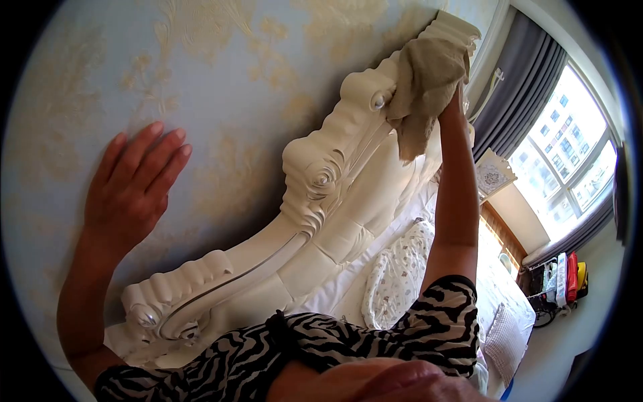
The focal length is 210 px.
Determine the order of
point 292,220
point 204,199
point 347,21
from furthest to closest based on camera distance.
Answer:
point 292,220 > point 204,199 > point 347,21

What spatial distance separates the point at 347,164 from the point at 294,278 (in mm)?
298

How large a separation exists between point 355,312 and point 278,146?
0.989 m

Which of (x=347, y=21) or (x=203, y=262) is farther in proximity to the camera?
(x=203, y=262)

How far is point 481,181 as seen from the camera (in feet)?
5.497

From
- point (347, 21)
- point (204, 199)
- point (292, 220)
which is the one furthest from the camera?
point (292, 220)

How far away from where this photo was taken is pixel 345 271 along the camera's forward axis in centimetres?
106.6

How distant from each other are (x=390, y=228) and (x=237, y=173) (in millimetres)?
1221

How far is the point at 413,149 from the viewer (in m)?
0.348

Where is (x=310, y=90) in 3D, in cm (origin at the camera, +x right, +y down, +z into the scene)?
(-0.6, -14.6, 26.3)

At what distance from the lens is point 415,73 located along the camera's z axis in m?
0.259

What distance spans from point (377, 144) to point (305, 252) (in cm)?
26.1

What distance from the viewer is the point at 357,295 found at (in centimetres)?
102.2

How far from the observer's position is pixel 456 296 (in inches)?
8.11

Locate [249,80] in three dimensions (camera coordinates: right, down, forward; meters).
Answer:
(-0.069, -0.121, 0.187)

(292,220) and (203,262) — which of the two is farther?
(292,220)

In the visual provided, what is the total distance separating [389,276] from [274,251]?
0.871 m

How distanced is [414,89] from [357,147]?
14.1cm

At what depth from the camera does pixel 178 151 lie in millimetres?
173

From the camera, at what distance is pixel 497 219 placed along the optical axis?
2.204 meters

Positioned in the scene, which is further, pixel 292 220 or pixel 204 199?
pixel 292 220

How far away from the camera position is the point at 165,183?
17.0cm

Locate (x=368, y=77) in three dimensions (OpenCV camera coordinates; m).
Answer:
(0.077, -0.169, 0.257)
